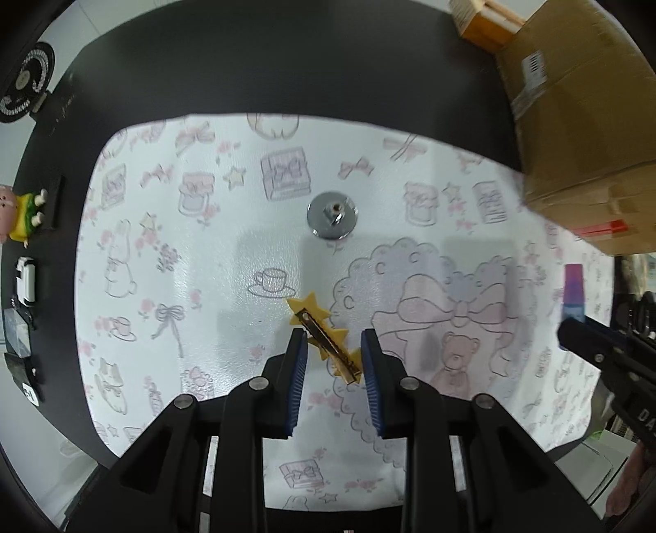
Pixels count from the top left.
1. Find a yellow star-shaped hair clip and give the pixel.
(323, 340)
2. Is a shiny metal disc in the frame?
Yes.
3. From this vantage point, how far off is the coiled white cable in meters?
Not in view.
4. Find the patterned mat and give the pixel.
(204, 287)
